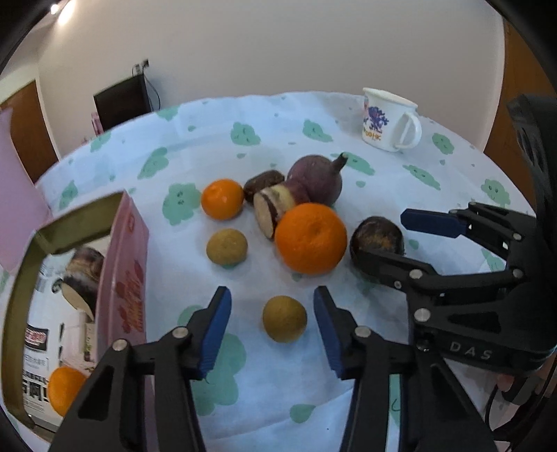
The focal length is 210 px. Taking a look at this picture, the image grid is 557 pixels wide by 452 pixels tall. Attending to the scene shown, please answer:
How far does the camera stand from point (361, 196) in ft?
0.674

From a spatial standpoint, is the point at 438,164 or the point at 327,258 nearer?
the point at 327,258

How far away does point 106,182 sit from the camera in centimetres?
24.7

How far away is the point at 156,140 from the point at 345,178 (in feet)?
0.934

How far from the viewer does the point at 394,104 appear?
0.235 meters

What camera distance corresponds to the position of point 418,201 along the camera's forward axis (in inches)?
8.19

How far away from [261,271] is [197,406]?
0.101 metres

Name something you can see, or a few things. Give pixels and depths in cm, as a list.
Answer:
- small tan round fruit (284,323): 10.5 cm
- stem (338,163): 16.1 cm
- pink tin (122,271): 11.1 cm

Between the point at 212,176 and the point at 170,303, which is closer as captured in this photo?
the point at 170,303

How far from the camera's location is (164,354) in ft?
0.204

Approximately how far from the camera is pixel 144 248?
157mm

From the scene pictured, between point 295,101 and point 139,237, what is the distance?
0.339 m

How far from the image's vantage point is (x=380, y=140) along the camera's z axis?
29.4 cm

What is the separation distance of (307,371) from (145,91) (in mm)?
1826

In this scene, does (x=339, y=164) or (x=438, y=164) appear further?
(x=438, y=164)

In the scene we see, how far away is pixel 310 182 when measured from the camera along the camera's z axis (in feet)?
0.536

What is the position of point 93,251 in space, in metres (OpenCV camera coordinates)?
(-0.136, 0.011, 0.119)

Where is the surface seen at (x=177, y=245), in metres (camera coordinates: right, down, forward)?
(-0.080, 0.007, 0.166)
